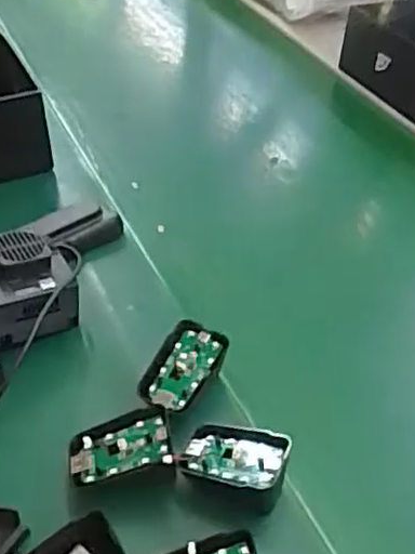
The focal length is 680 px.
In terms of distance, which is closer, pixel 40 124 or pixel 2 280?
pixel 2 280

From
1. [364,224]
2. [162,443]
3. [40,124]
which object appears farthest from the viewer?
[364,224]

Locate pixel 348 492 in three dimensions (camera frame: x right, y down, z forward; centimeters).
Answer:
(13.0, 19.9, 62.0)

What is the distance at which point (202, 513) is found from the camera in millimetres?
458

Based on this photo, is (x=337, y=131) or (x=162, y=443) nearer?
(x=162, y=443)

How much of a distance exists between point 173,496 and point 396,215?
2.462 feet

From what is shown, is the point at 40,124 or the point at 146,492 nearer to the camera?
the point at 146,492

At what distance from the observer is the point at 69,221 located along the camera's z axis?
24.37 inches

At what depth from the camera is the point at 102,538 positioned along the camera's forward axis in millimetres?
396

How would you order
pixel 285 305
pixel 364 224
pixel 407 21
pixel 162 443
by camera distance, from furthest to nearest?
pixel 285 305 → pixel 364 224 → pixel 407 21 → pixel 162 443

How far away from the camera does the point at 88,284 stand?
59.1cm

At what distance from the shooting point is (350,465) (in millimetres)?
654

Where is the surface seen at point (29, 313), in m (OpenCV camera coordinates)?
(-0.134, 0.028, 0.524)

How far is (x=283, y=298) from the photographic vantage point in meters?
1.54

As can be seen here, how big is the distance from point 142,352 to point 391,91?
581mm

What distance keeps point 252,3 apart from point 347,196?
1.277ft

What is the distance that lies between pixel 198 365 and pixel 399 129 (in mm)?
592

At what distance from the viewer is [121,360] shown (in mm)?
558

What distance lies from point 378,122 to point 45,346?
63.4 centimetres

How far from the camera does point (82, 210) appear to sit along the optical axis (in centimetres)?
62.7

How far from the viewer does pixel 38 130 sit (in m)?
0.67

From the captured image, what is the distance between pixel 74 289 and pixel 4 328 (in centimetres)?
5.9

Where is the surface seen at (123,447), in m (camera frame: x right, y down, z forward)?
(-0.054, 0.110, 0.443)
